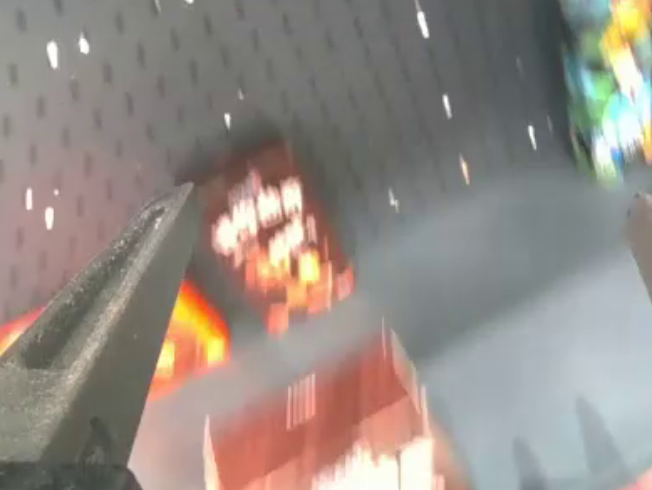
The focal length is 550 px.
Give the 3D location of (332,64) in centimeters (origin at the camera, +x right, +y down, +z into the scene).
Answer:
(0.7, -13.8, 41.9)

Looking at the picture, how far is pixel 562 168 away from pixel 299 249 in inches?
10.16

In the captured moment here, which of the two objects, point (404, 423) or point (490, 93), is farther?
point (490, 93)

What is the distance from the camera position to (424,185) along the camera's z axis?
20.04 inches

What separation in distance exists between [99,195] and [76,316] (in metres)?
0.357

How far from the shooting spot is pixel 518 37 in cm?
45.7

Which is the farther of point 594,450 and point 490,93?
point 490,93

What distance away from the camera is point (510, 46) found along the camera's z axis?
45.9 cm

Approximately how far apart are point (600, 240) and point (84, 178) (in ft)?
1.281

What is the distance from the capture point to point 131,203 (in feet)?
1.406

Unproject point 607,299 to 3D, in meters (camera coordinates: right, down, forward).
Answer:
(0.201, 0.039, 0.377)

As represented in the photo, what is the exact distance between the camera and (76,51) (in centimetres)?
35.9

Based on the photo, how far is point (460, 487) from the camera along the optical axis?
28.5 centimetres

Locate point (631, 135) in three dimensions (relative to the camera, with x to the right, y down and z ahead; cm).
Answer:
(25.5, -9.2, 43.7)

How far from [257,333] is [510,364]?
0.210m

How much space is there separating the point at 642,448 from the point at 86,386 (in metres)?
0.321

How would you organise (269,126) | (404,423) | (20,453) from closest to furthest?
1. (20,453)
2. (404,423)
3. (269,126)

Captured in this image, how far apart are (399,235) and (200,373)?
0.213m

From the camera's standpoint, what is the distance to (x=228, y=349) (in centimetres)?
46.6

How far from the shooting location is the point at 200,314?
45.7 centimetres

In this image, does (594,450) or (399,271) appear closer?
(594,450)

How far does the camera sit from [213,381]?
44.6 centimetres

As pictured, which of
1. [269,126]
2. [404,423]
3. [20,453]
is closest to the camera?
[20,453]
